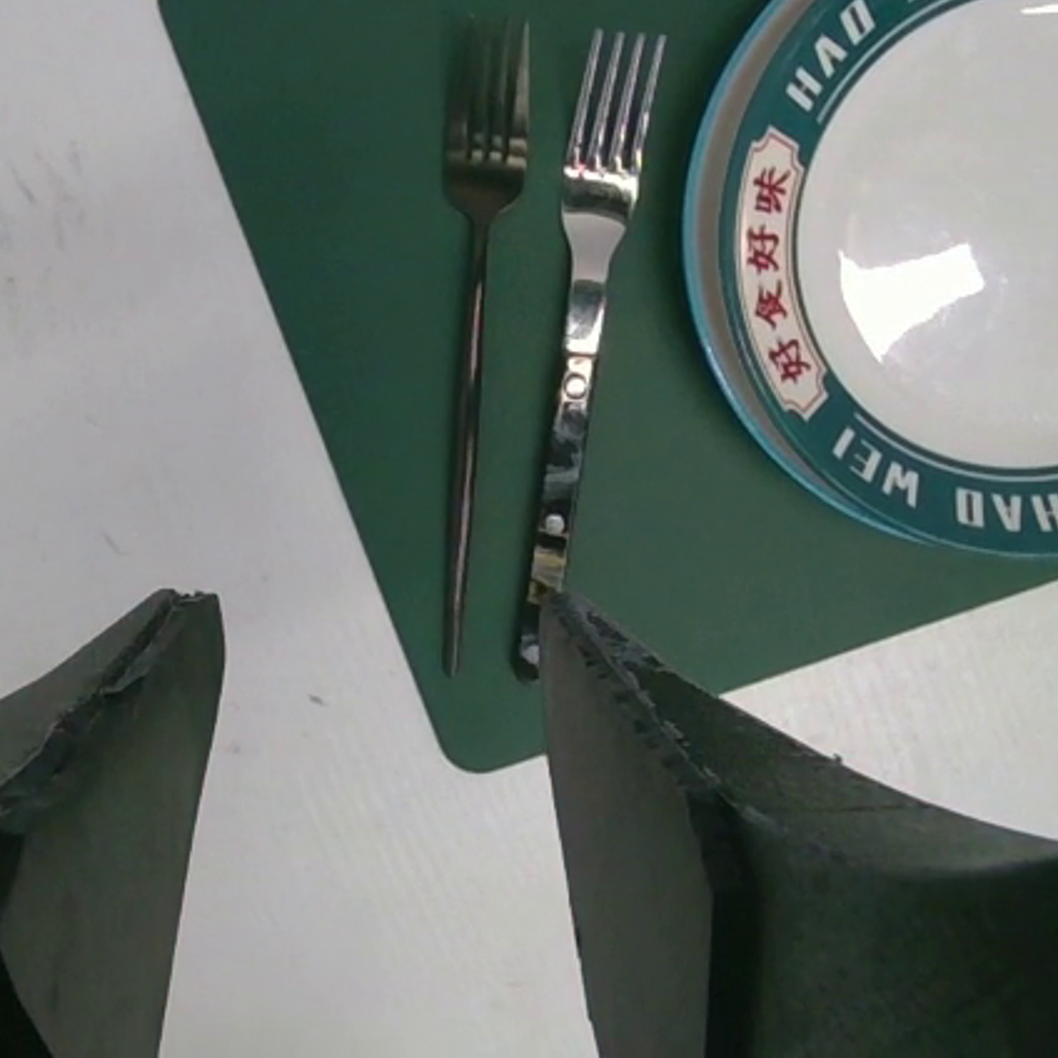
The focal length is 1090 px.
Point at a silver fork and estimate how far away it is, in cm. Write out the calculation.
Location: (600, 173)
Edges: (514, 660), (626, 39)
Size in pixels = √((626 - 514)² + (660 - 39)²) = 631 px
Actual size ≈ 21.4 cm
Depth = focal length · actual size / size in pixels = 1090 · 21.4 / 631 = 37.0 cm
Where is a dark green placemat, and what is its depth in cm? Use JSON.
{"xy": [754, 585], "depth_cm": 37.6}
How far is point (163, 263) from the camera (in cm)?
37.4
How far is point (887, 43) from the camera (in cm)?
33.1
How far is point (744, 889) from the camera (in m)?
0.065
